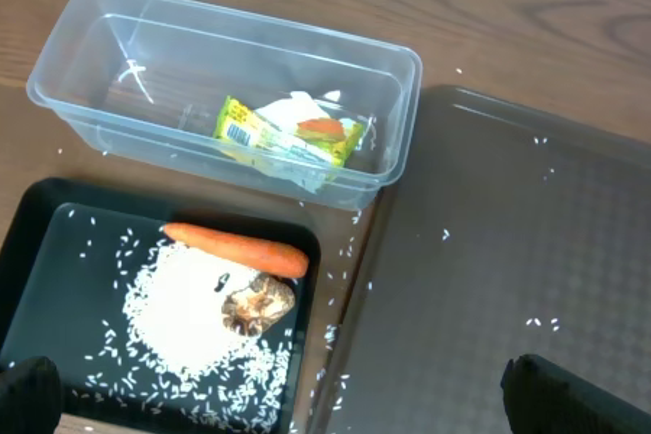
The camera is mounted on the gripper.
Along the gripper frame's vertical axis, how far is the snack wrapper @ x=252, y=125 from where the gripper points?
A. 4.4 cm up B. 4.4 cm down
B.
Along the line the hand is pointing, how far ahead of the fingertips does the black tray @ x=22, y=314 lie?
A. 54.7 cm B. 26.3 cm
B.
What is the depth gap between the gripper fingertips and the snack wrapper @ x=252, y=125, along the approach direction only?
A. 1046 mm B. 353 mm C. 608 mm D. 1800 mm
B.
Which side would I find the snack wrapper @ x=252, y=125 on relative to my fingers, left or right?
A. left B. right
A.
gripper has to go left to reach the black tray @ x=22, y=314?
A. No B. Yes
B.
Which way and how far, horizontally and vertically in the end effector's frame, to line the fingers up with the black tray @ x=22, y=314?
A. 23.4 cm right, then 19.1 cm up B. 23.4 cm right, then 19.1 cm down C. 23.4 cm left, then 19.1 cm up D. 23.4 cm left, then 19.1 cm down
D.
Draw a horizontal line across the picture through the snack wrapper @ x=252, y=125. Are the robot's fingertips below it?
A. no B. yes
B.
